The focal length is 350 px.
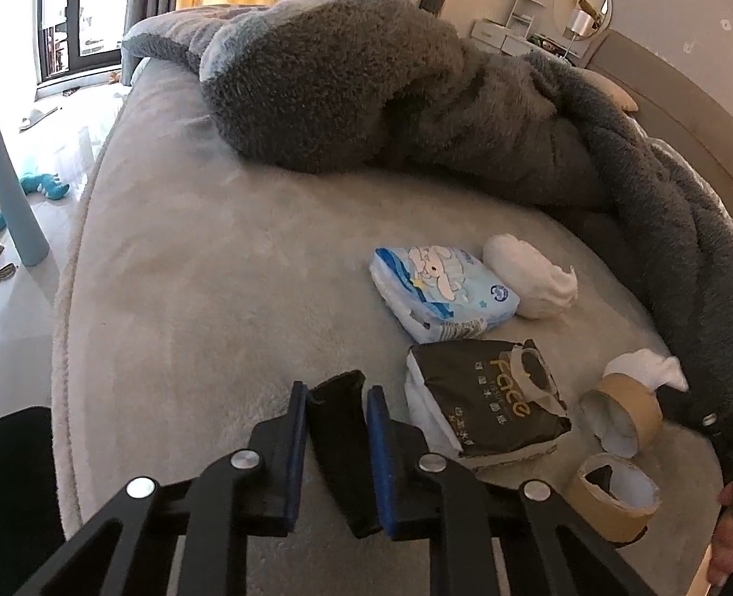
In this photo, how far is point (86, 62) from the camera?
1.161m

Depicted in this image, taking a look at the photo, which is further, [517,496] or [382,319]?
[382,319]

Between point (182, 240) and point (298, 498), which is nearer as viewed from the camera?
point (298, 498)

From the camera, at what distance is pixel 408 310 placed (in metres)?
0.155

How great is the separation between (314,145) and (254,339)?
136 mm

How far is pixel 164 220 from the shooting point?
0.533 feet

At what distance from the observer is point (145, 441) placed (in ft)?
0.319

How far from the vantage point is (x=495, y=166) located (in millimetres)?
256

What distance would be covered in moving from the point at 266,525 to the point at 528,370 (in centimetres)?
12.4

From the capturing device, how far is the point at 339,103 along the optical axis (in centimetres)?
18.1

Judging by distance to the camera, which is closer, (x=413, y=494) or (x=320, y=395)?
(x=413, y=494)

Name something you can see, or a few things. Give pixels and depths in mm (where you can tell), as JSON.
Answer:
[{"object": "dark tissue pack", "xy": [488, 401], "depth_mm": 125}, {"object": "bed", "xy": [226, 293], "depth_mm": 144}, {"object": "cartoon bunny", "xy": [446, 293], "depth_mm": 175}, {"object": "light blue table leg", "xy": [7, 185]}, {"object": "big fuzzy dark grey blanket", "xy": [396, 94]}]

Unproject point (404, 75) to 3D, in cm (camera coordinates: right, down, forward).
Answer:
(2.6, -13.7, 18.4)

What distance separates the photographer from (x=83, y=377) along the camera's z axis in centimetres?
10.8

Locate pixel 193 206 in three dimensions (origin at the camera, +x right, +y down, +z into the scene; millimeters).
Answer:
(-95, -52, 173)

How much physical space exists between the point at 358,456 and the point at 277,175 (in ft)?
0.592

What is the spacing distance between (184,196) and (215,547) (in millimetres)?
186

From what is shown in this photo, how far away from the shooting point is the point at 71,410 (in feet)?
0.328
